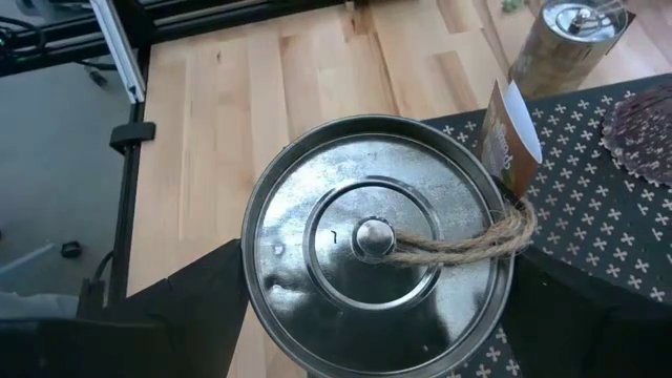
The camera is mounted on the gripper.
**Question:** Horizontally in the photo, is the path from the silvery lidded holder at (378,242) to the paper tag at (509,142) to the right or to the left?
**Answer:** right

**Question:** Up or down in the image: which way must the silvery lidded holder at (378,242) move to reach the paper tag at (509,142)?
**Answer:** up

